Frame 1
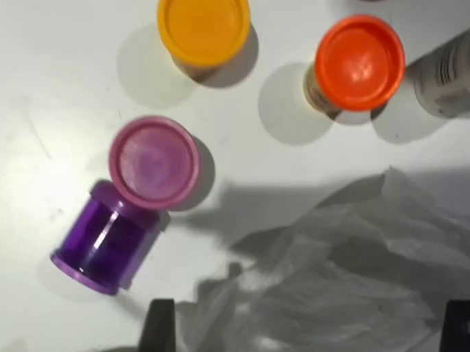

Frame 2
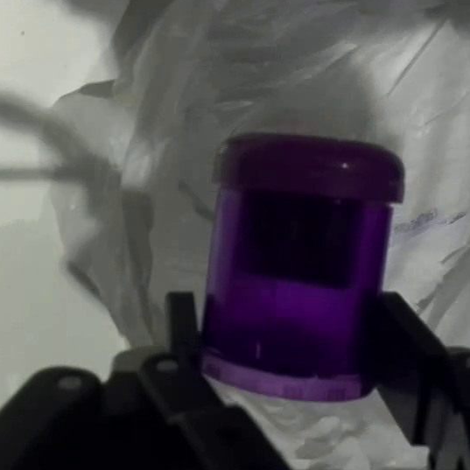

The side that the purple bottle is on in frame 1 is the left.
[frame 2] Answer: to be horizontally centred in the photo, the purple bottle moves left.
